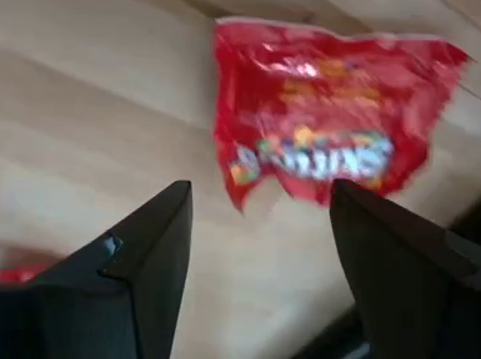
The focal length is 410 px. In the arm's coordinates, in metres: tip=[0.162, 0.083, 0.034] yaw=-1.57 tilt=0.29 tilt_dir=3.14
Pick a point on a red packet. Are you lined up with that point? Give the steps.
Red packet: pixel (332, 99)
Going straight down, the gripper lands at: (266, 132)
Offset right in the picture: about 0.021 m
Offset up in the picture: about 0.012 m
Picture right, in the arm's axes = (cos(yaw), sin(yaw)) = (cos(-1.57), sin(-1.57)) = (0.001, -1.000)
Picture up, in the arm's axes = (-sin(yaw), cos(yaw)) = (1.000, 0.001)
Move = offset right * picture right + offset up * picture up = 0.021 * (0.001, -1.000) + 0.012 * (1.000, 0.001) = (0.012, -0.021) m
New position = tip + move = (0.162, 0.083) + (0.012, -0.021) = (0.174, 0.062) m
Length of the move = sqrt(0.012^2 + (-0.021)^2) = 0.024 m
Lined up (within 0.02 m)? 0.024 >= 0.02, so no
